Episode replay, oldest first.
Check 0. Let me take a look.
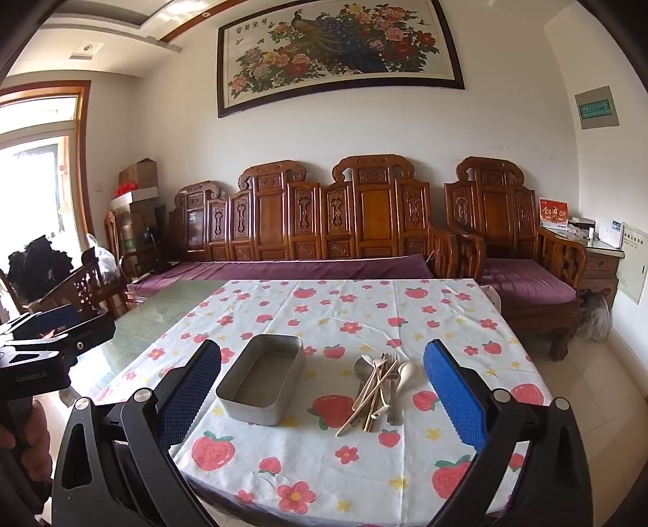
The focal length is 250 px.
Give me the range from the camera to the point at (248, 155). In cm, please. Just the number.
164.0
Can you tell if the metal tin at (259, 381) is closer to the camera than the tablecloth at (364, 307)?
Yes.
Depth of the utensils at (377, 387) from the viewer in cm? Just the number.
41.3
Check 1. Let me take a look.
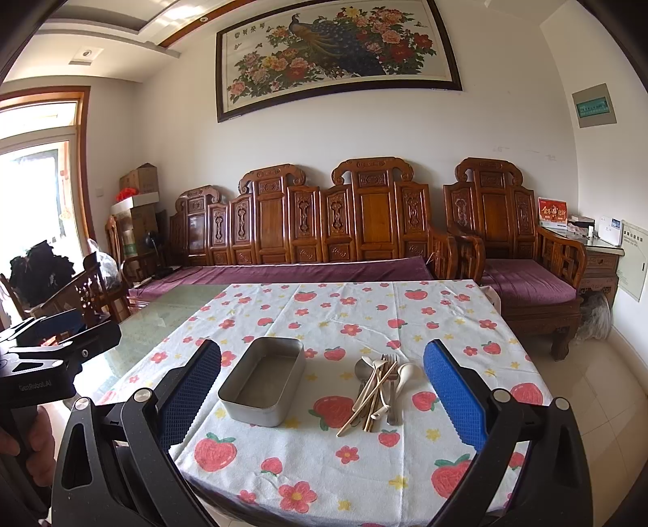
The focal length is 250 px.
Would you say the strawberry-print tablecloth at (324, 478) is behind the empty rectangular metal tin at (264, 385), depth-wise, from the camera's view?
No.
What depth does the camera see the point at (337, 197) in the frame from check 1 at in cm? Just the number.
155.5
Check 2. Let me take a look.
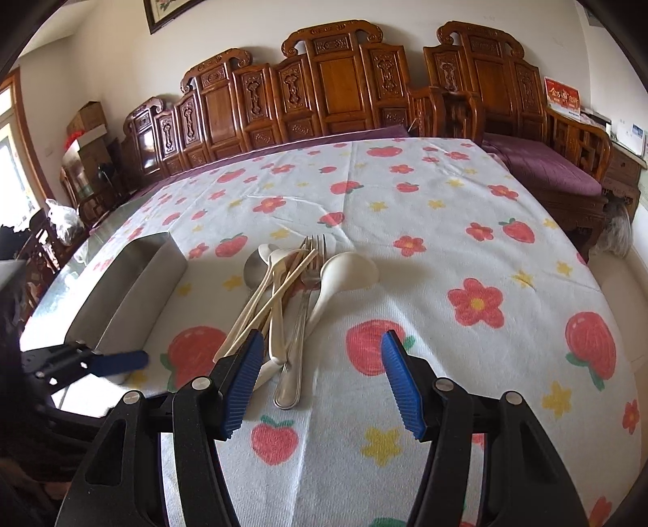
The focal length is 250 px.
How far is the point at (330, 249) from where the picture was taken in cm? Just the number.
27.9
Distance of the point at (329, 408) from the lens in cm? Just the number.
15.5
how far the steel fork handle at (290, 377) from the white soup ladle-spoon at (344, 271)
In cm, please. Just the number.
9.9
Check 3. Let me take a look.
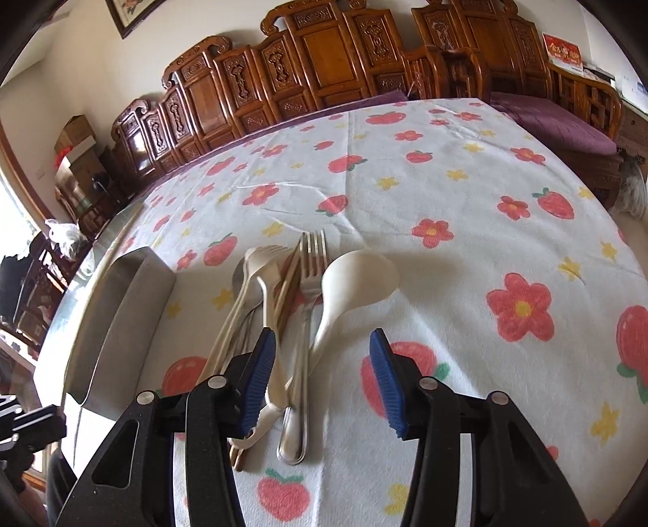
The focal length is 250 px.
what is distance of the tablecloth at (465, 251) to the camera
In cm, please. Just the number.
17.2
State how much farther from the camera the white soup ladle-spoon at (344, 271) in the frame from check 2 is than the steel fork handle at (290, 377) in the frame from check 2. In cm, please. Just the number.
3.8
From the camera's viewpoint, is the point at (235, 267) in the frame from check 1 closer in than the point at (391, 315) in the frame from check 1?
No.
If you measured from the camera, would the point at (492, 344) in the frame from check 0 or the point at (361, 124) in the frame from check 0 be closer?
point at (492, 344) in the frame from check 0
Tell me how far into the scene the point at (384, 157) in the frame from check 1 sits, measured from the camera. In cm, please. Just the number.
141.9
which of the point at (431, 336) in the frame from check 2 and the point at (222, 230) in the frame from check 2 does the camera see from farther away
point at (222, 230) in the frame from check 2
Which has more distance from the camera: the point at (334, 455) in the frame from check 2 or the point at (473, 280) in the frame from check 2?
point at (473, 280) in the frame from check 2
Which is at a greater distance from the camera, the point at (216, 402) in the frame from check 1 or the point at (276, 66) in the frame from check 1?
point at (276, 66) in the frame from check 1
